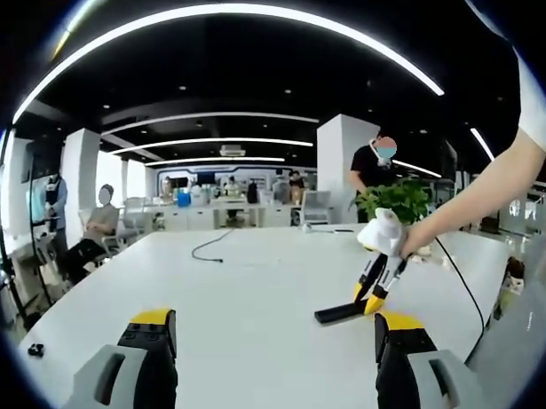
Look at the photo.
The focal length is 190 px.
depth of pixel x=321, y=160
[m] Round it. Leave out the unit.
3.70
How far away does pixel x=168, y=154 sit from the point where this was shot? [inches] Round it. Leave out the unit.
193
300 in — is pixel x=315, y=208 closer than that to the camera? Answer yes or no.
yes
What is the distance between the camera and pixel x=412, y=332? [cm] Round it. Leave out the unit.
6
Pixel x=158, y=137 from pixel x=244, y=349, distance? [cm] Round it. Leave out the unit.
509
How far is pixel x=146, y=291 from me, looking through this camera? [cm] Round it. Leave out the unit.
36
